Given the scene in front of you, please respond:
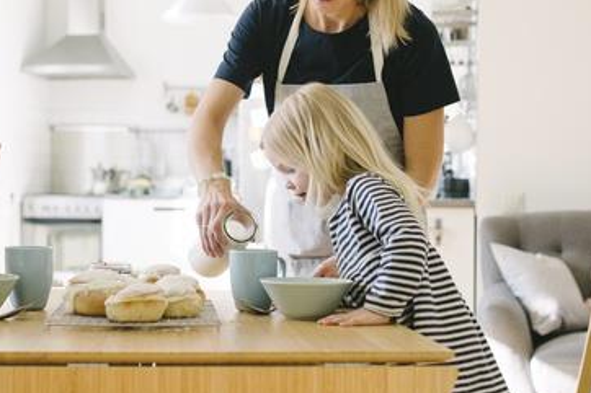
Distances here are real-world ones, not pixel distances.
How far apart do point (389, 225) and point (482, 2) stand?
2.96m

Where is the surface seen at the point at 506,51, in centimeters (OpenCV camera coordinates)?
(83, -57, 443)

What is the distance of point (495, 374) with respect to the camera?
67.0 inches

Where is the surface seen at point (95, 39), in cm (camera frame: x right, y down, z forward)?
(-127, -99, 707)

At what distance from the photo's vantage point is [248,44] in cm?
213

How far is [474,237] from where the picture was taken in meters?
4.49

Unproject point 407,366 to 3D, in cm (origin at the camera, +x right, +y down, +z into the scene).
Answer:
(13, 20, 133)

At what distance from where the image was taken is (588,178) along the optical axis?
4447 millimetres

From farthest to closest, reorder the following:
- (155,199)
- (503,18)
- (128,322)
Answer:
(155,199)
(503,18)
(128,322)

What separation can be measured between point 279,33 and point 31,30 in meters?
5.34

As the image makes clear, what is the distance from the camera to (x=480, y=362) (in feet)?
5.52

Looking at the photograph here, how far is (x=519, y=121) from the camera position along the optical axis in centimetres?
444

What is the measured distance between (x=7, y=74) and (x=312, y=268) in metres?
5.17

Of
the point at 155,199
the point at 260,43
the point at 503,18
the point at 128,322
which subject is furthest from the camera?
the point at 155,199

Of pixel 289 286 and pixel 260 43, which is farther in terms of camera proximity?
pixel 260 43

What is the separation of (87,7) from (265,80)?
5.30 metres

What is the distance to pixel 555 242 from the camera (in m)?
4.05

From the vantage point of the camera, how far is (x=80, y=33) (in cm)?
719

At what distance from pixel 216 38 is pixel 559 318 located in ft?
13.8

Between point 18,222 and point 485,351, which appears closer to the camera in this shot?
point 485,351

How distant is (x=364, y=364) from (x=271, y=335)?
0.15 meters

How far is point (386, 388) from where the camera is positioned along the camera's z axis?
1.32 meters
